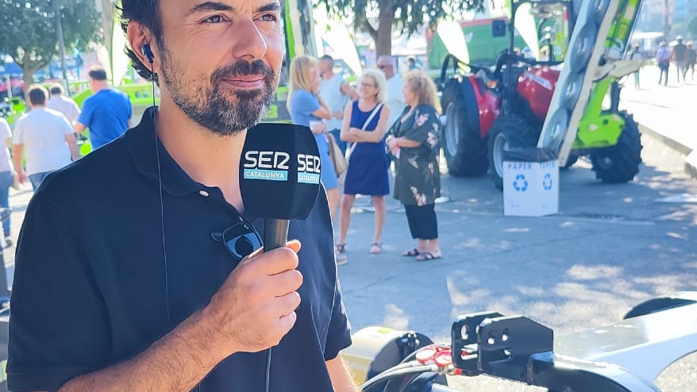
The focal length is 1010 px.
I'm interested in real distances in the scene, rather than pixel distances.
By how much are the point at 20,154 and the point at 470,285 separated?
20.3 ft

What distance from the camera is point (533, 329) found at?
265 cm

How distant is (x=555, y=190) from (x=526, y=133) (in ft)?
5.89

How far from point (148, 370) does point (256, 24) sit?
58 centimetres

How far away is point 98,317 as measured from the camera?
4.72 ft

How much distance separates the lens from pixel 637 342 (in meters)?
2.94

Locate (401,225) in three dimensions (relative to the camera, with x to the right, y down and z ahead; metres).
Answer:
(0.62, 0.36, 11.96)

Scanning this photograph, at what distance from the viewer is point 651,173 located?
15.4 m

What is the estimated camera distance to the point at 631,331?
3.08 m

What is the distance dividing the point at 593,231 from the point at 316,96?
323 centimetres

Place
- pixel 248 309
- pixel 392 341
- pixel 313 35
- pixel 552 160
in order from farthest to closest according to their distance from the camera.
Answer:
pixel 313 35, pixel 552 160, pixel 392 341, pixel 248 309

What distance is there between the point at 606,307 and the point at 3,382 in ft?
13.9

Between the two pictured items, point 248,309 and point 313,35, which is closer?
point 248,309

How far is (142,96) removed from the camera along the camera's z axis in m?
28.7

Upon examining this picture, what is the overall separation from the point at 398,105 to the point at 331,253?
17.4 meters

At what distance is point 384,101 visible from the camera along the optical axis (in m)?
10.0

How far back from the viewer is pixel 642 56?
12.5m

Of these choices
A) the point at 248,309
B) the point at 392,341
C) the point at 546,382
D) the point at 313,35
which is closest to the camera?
the point at 248,309

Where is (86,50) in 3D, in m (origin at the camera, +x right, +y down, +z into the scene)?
(-13.41, -7.41, 51.50)

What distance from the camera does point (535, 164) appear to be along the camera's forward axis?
11.8 metres

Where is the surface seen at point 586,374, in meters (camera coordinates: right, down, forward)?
(0.60, 0.45, 2.55)

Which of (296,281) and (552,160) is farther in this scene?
(552,160)
